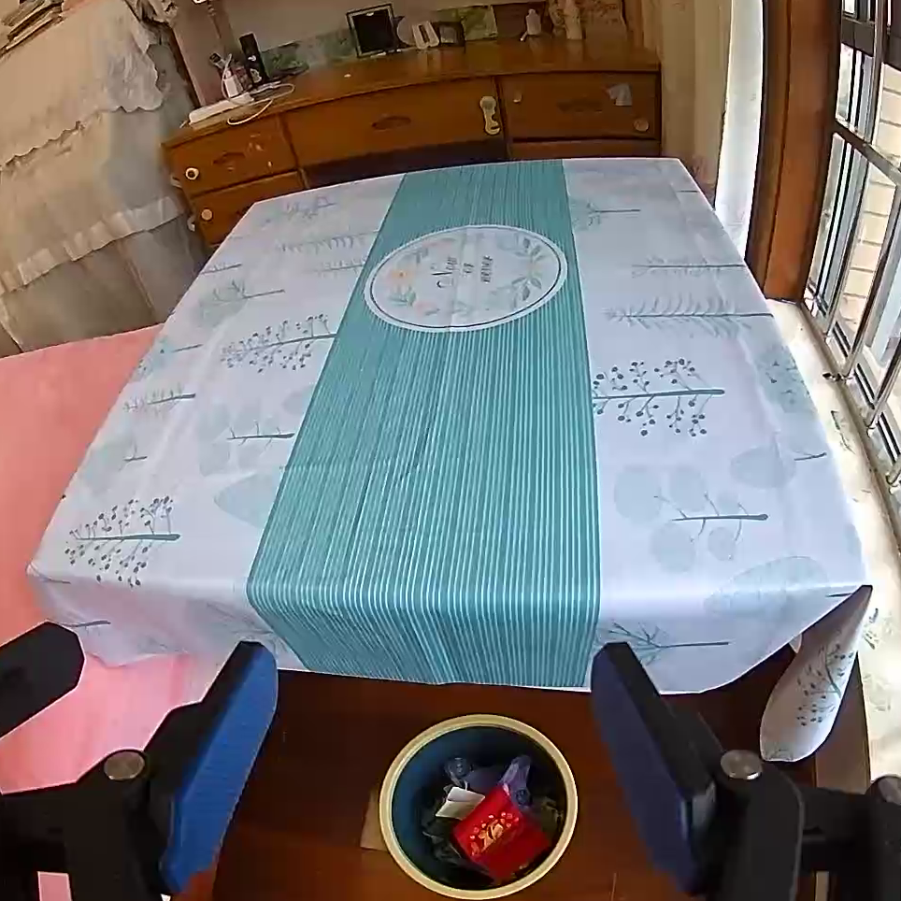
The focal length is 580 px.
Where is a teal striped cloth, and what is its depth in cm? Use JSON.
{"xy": [428, 543], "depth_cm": 36.4}
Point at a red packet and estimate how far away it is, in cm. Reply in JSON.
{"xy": [500, 838], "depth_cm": 63.3}
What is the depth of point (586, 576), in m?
0.331
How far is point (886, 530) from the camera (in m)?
0.636
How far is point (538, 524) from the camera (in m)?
0.359
